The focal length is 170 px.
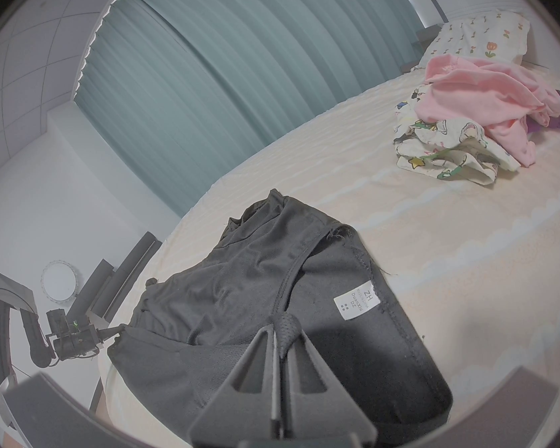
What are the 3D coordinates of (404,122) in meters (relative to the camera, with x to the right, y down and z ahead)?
(0.191, -0.159, 0.212)

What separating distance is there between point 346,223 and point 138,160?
232.8 cm

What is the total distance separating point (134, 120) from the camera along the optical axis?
1.275 meters

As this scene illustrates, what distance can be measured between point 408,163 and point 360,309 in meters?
0.187

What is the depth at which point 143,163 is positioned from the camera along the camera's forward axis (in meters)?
1.639

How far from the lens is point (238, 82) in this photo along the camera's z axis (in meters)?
1.110

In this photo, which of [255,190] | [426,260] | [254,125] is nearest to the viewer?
[426,260]

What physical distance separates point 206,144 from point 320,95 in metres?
1.093

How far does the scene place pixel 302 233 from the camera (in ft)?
0.669

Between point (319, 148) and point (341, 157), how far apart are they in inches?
5.33

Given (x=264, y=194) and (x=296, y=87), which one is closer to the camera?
(x=264, y=194)

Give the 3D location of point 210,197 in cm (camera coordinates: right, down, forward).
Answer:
(-40.4, -15.7, 96.0)

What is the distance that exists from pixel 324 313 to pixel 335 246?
0.209 feet

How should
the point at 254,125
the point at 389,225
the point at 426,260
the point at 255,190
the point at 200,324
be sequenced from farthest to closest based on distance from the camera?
the point at 254,125 → the point at 255,190 → the point at 200,324 → the point at 389,225 → the point at 426,260

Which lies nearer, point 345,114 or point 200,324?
point 200,324

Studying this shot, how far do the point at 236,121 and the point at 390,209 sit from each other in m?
1.518

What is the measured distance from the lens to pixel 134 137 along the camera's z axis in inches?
54.86

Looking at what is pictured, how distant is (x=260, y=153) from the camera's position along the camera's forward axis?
103.1 cm

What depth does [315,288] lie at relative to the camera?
14.6 cm

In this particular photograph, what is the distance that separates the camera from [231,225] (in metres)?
0.320

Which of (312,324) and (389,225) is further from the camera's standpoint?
(389,225)

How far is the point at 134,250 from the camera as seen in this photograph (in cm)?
156.7

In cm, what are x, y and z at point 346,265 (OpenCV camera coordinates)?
(5.7, 3.5, 14.0)
